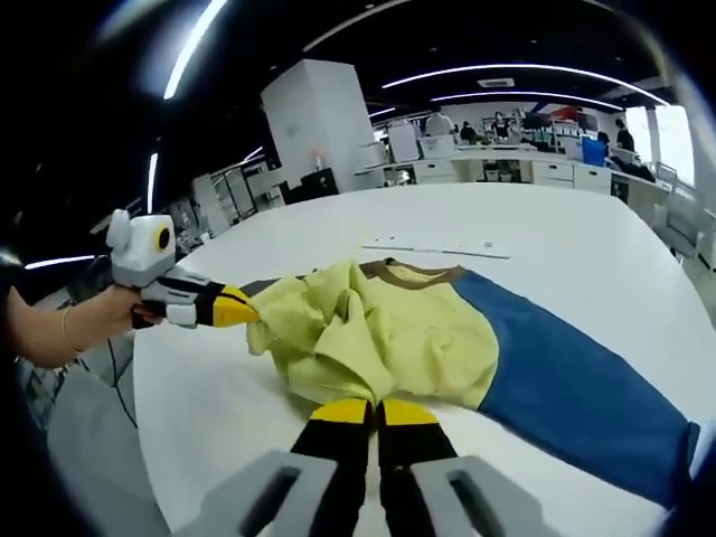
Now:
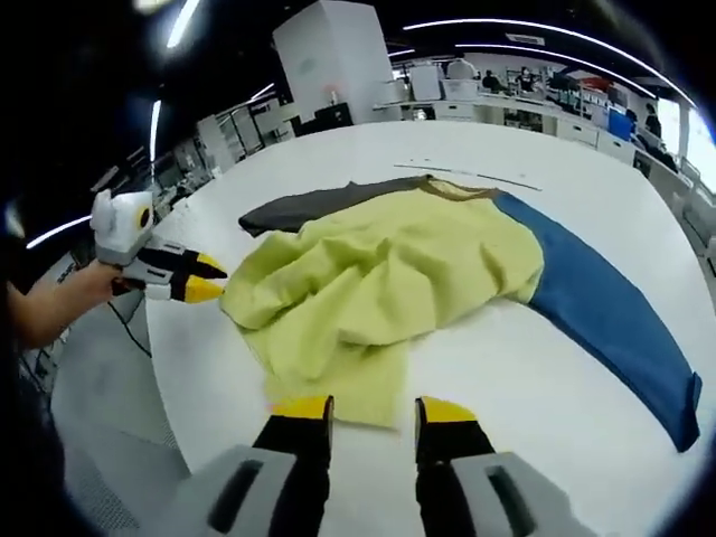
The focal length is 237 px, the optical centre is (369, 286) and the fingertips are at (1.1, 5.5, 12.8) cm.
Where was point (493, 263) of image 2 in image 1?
[445, 362]
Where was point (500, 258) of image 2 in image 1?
[451, 357]
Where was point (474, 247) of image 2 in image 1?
[428, 342]
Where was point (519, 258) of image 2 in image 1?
[471, 356]
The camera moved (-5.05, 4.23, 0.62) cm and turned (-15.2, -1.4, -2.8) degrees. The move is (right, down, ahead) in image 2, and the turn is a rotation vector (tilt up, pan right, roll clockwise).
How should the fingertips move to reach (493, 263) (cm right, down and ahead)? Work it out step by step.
Match in image 1: (445, 362)
Lens distortion: too large to triangulate
Estimated depth ≈ 18.2 cm
Right of the camera ≈ 10.7 cm
Down from the camera ≈ -2.0 cm
Offset = (right, down, depth) − fingertips = (10.7, -2.0, 18.2) − (1.1, 5.5, 12.8) = (9.6, -7.5, 5.4) cm
Between the fingers? no
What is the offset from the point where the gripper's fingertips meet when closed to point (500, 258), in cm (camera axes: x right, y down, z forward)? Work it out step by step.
Match in image 1: (451, 357)
Lens distortion: too large to triangulate
Estimated depth ≈ 18.1 cm
Right of the camera ≈ 11.3 cm
Down from the camera ≈ -2.4 cm
Offset = (right, down, depth) − fingertips = (11.3, -2.4, 18.1) − (1.1, 5.5, 12.8) = (10.2, -7.9, 5.3) cm
Between the fingers? no
